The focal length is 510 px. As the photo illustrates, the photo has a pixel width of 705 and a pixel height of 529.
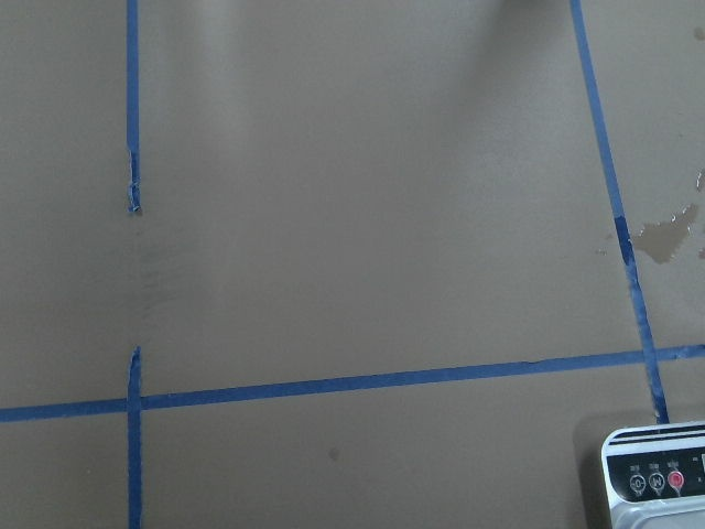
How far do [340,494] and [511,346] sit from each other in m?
0.17

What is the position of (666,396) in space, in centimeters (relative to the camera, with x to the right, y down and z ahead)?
(24.7, 10.1, 40.2)

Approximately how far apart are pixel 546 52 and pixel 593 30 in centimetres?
5.2

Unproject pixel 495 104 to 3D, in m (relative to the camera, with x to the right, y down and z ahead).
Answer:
(0.124, -0.142, 0.447)

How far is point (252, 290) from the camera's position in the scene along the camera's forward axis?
1.321ft

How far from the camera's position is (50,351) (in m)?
0.39

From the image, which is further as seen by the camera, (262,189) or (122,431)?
(262,189)

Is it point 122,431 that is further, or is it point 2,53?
point 2,53

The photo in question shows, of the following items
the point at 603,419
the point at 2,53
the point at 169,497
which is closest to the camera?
the point at 169,497

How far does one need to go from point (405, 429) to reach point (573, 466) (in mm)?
130

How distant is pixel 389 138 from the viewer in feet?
1.43

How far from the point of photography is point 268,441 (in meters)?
0.38

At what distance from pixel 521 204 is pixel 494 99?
97 mm

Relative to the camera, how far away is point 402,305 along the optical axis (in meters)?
0.41

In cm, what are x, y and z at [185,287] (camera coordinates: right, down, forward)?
(-13.1, 1.5, 40.0)

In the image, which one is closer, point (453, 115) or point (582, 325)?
point (582, 325)

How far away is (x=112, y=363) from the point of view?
386 millimetres

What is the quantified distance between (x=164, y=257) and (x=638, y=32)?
46.6 cm

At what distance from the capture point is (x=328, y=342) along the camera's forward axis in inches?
15.66

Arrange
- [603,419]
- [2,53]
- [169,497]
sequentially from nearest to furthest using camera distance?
[169,497] < [603,419] < [2,53]

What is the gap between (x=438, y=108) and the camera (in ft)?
1.45

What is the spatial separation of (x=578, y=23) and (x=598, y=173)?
0.478 feet

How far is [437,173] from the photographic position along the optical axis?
16.98 inches
